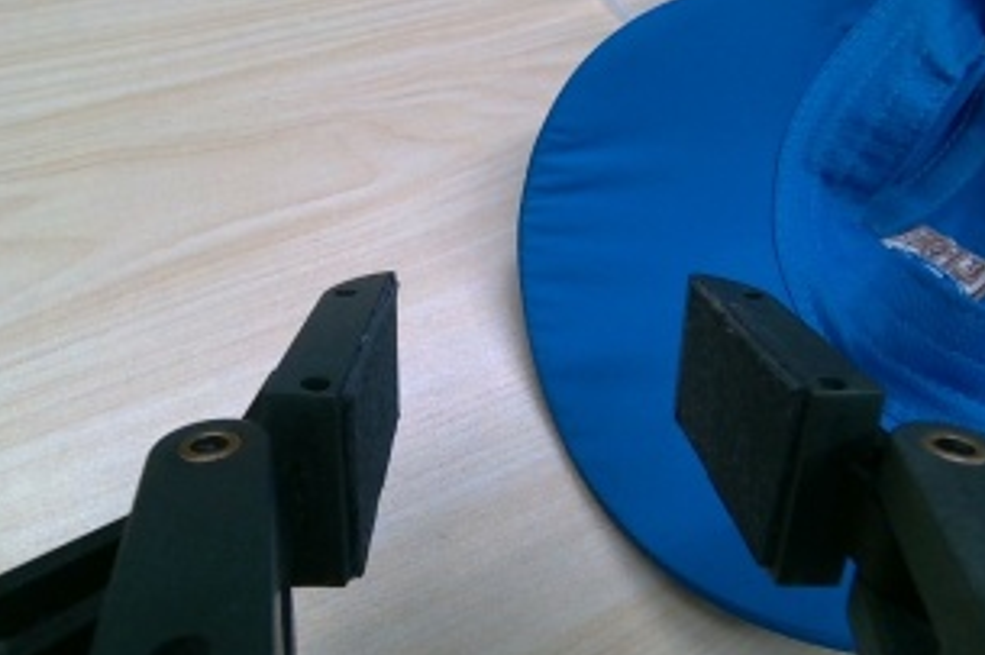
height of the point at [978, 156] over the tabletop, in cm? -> 1.5 cm
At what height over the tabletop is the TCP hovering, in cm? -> 5.0 cm
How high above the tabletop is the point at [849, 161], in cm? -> 2.2 cm
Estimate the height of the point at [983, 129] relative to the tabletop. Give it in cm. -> 1.9 cm
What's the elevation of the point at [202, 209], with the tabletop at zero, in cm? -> 0.0 cm
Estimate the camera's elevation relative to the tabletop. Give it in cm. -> 14.3 cm
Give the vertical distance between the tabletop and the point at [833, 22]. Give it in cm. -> 4.2 cm
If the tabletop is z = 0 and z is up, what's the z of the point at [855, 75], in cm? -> 3.6 cm
